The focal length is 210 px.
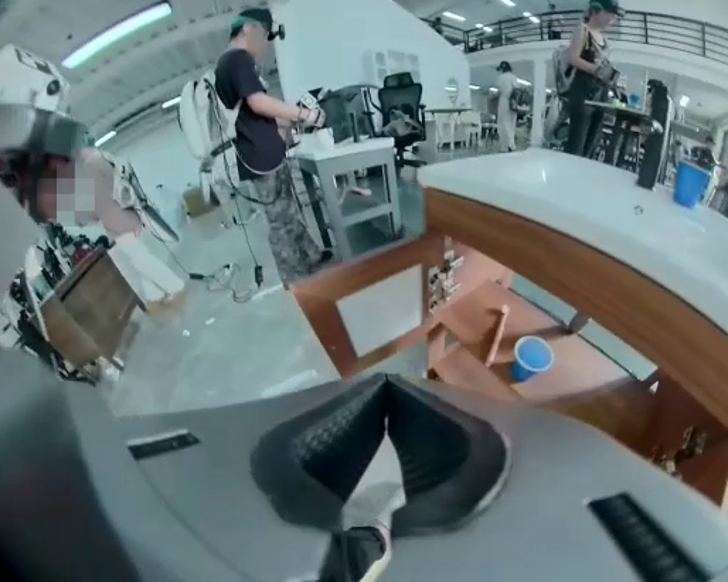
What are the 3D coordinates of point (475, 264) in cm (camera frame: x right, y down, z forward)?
(27.0, -6.2, 47.2)

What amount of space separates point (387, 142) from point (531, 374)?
1083mm

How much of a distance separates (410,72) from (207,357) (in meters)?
3.091

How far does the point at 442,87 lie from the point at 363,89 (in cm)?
259.7

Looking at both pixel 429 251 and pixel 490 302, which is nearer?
pixel 429 251

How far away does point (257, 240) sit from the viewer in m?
2.198

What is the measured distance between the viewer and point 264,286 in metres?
1.509

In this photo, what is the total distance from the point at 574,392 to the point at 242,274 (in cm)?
205.3

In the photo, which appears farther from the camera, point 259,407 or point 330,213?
point 330,213

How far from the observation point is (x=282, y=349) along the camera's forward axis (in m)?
1.063

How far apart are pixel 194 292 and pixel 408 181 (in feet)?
7.280

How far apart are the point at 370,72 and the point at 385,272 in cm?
391.6

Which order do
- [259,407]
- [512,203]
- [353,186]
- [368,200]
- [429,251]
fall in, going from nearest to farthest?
[259,407] → [512,203] → [429,251] → [368,200] → [353,186]

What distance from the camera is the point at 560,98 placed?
78.7 cm

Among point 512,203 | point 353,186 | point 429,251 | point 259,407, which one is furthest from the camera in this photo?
point 353,186

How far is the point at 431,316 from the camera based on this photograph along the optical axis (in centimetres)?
48.4

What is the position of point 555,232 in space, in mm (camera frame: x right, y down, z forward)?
(187, -53, 155)

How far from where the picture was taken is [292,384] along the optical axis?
90.4 centimetres

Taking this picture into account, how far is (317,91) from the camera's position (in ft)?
6.581

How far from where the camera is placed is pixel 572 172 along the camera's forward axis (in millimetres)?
241

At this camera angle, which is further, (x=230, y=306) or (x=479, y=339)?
(x=230, y=306)

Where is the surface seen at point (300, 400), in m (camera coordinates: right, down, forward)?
(-0.025, 0.043, 0.080)

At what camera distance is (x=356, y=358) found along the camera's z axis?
1.462 feet
